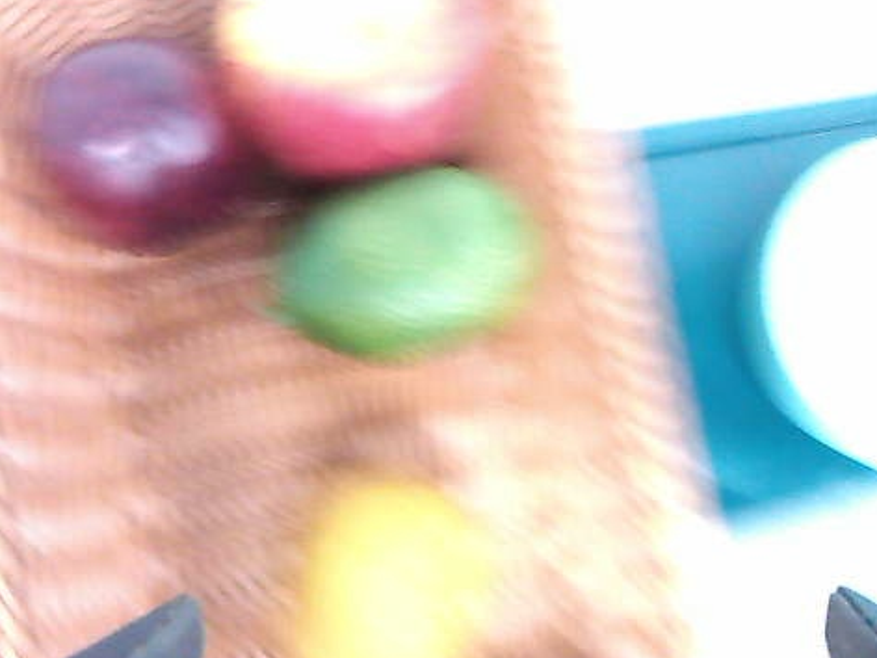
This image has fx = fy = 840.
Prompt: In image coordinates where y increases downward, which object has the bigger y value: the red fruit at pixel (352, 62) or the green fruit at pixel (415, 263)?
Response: The green fruit

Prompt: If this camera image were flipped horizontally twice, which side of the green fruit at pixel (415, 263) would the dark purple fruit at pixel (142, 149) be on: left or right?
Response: Left

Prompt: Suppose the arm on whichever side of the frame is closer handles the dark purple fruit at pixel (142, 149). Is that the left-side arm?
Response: Yes

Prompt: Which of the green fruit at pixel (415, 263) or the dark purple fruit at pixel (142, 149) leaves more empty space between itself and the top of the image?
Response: The green fruit

